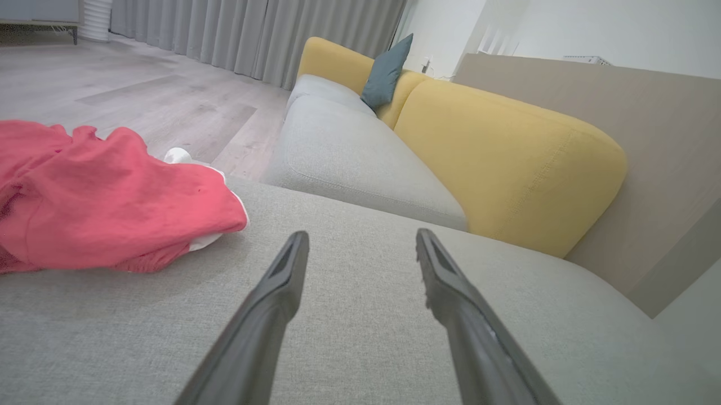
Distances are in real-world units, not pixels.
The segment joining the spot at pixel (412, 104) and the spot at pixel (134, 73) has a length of 2001 millimeters.
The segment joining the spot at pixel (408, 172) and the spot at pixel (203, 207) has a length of 654 millimeters.
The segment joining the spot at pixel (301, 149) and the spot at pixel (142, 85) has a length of 1761 millimeters.
